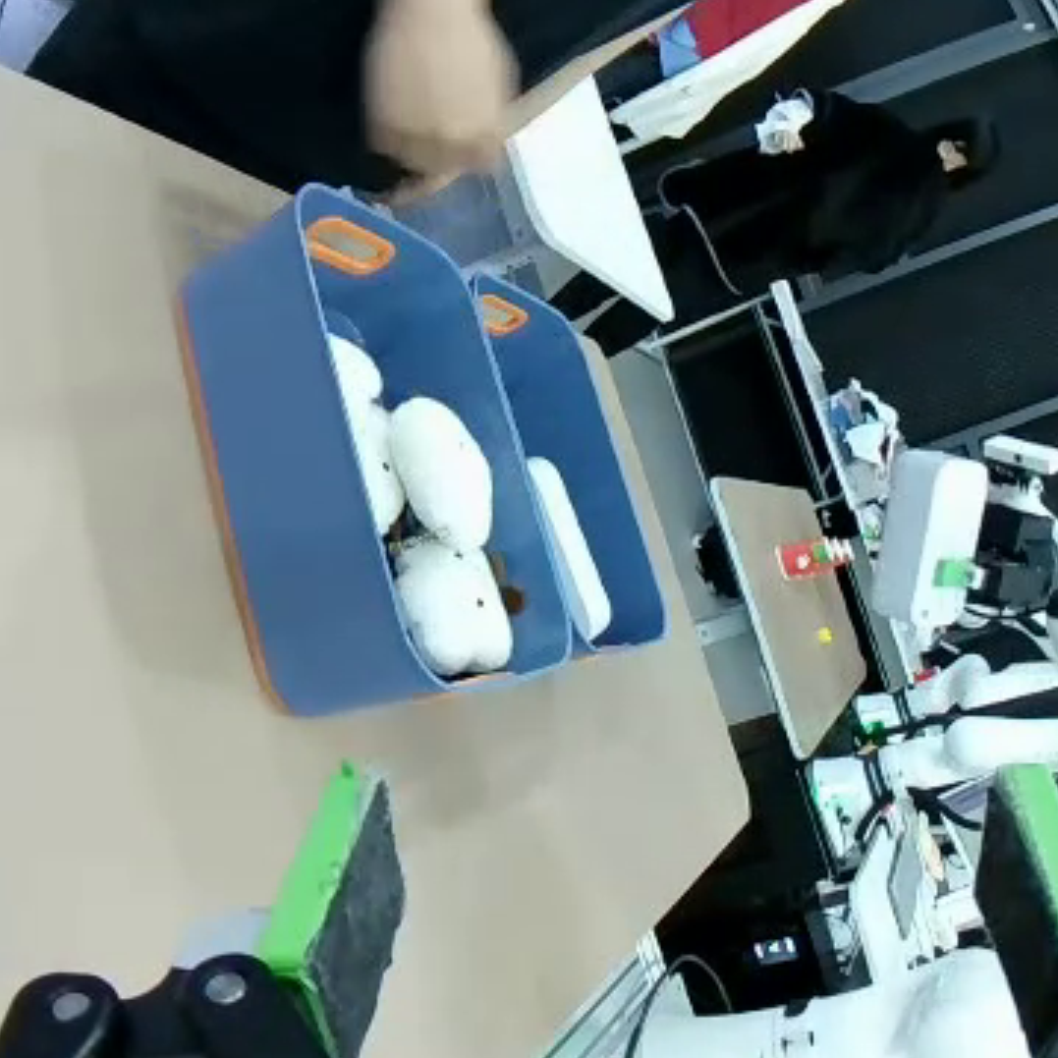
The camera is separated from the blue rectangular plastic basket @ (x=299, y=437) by 49.9 cm.
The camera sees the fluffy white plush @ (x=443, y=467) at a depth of 60.5 cm.
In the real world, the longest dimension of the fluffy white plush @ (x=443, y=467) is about 9.5 cm.
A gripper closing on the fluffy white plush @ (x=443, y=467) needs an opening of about 5.1 cm.
